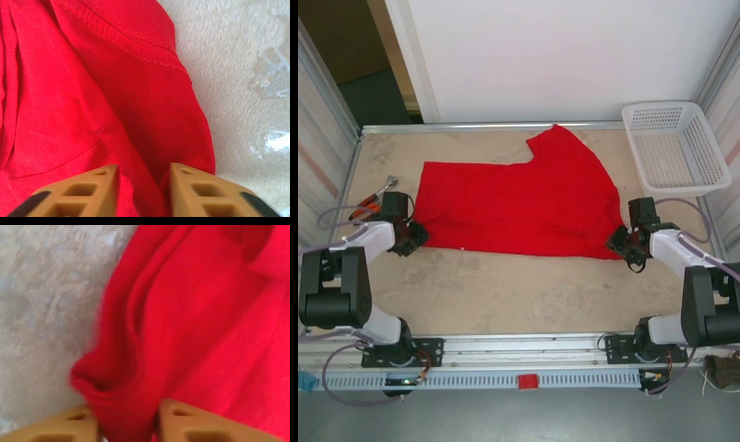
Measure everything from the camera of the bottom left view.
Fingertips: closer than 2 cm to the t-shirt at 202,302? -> nope
